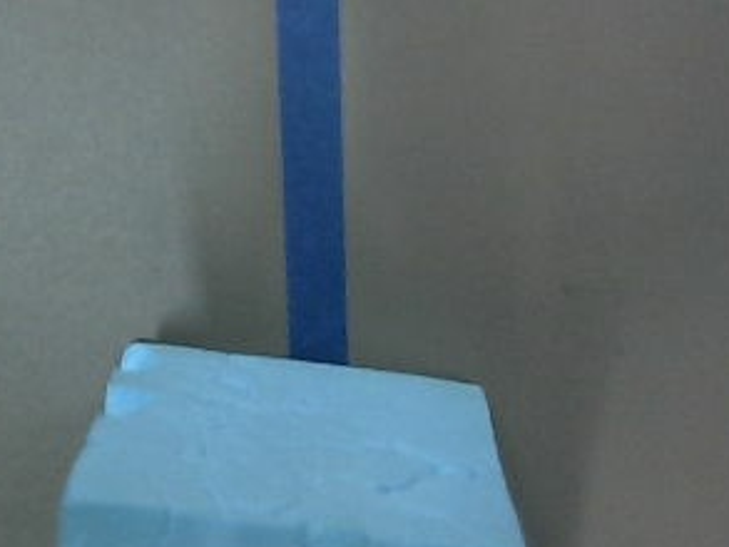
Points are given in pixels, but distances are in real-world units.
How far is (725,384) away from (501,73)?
6.6 centimetres

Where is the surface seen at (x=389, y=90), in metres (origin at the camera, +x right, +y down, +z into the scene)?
(0.004, -0.030, 0.188)

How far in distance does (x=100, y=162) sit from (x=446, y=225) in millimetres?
59

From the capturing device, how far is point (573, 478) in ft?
0.68

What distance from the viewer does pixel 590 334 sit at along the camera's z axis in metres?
0.20

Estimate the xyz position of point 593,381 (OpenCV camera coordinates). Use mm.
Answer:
(39, 18, 203)

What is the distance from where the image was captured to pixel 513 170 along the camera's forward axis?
7.55 inches

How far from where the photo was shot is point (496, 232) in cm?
19.5

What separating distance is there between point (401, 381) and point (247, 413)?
32 millimetres

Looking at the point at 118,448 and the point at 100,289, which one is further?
the point at 100,289

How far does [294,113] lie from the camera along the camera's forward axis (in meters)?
0.19

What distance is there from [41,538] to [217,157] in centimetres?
7.9

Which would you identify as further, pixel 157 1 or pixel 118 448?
pixel 157 1

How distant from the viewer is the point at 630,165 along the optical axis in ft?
0.63

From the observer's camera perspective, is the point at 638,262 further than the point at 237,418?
Yes

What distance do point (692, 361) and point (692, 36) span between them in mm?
55

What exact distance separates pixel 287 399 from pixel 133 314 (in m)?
0.03

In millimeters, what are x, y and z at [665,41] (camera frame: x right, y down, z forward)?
(47, -37, 186)

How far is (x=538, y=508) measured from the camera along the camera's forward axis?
21.0 centimetres

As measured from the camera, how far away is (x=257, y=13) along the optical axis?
0.18m

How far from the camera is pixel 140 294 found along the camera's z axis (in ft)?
0.65
